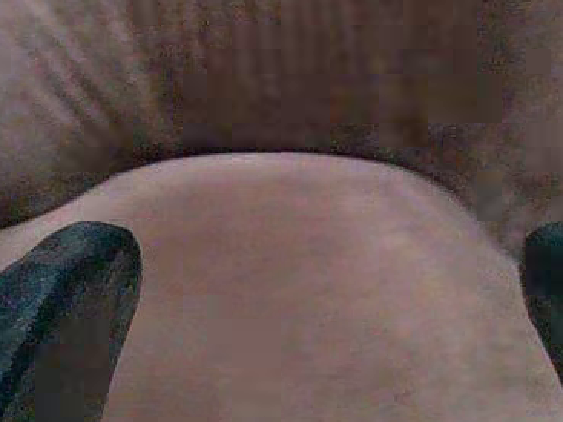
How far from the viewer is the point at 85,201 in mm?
826

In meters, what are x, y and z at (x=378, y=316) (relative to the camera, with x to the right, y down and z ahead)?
(0.086, 0.095, 0.565)

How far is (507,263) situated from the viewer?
2.090 ft

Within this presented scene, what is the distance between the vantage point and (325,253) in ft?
2.12

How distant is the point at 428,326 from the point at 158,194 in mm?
392

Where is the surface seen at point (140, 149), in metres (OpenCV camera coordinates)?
(-0.195, -0.084, 0.867)

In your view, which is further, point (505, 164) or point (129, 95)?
point (129, 95)

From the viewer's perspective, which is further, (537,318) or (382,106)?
(382,106)

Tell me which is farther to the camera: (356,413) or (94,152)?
(94,152)

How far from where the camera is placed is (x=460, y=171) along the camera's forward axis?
0.70 m

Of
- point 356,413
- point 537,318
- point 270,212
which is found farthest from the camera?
point 270,212

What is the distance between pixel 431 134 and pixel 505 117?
0.453 feet

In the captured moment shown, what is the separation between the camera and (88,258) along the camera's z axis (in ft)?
0.28

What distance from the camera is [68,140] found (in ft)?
2.70

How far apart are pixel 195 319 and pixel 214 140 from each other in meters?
0.36

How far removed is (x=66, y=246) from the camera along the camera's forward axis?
9.0 cm

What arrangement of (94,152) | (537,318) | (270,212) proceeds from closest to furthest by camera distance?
1. (537,318)
2. (270,212)
3. (94,152)

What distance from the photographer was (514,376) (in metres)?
0.53

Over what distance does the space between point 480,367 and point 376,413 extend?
0.10 metres

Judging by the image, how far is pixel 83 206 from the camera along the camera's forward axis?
2.666 feet

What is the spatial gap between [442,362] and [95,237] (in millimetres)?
479

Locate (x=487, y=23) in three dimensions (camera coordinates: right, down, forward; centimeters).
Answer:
(20.6, -18.8, 62.8)

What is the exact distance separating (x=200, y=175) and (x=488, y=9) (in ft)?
1.32
